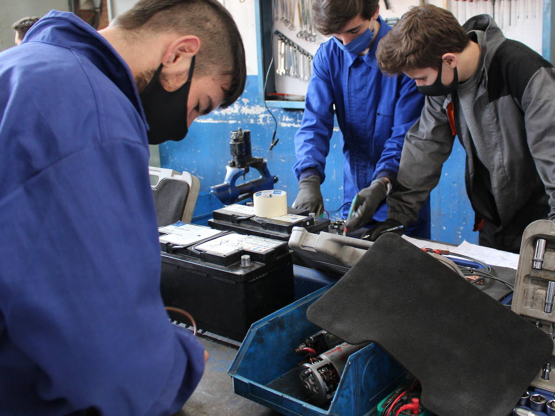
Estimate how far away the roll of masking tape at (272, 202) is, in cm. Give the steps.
Endpoints: (253, 203), (287, 203)
Real span ≈ 9.4 cm
Span in pixels = 287 − 253 = 34 px
Focal length ≈ 530 px
Depth = focal length × real span / span in pixels = 530 × 9.4 / 34 = 146.5 cm
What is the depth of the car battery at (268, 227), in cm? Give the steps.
Endpoints: (212, 213), (326, 230)
Real span ≈ 31.5 cm
Span in pixels = √((326 − 212)² + (230 − 213)²) = 115 px
Depth = focal length × real span / span in pixels = 530 × 31.5 / 115 = 145.2 cm
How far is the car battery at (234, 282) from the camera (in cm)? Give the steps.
Endpoints: (160, 282), (293, 282)
Real span ≈ 29.5 cm
Span in pixels = 293 − 160 = 133 px
Depth = focal length × real span / span in pixels = 530 × 29.5 / 133 = 117.6 cm
